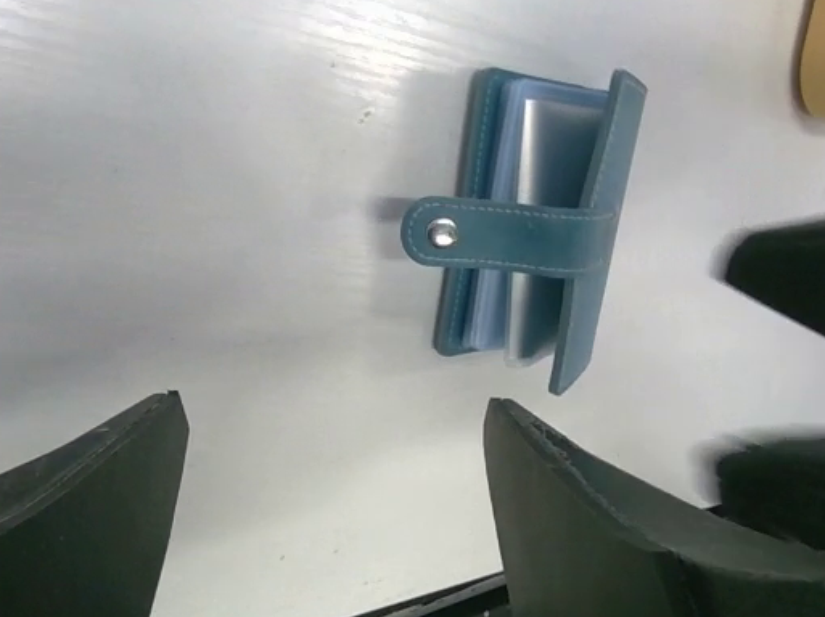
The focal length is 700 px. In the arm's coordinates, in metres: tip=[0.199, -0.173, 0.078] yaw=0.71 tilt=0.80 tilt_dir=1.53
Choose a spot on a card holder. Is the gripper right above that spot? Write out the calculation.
Card holder: at (475, 233)
Going straight down, the gripper lands at: (203, 320)
Error right in the picture ≈ 0.078 m
Error up in the picture ≈ 0.021 m
Picture right, in the arm's axes = (cos(yaw), sin(yaw)) = (cos(0.71), sin(0.71)) = (0.758, 0.652)
Picture up, in the arm's axes = (-sin(yaw), cos(yaw)) = (-0.652, 0.758)
Move = error right * picture right + error up * picture up = 0.078 * (0.758, 0.652) + 0.021 * (-0.652, 0.758) = (0.045, 0.067) m
New position = tip + move = (0.199, -0.173) + (0.045, 0.067) = (0.244, -0.106) m
Distance to move = sqrt(0.045^2 + 0.067^2) = 0.081 m
Lined up (within 0.02 m)? 0.081 >= 0.02, so no
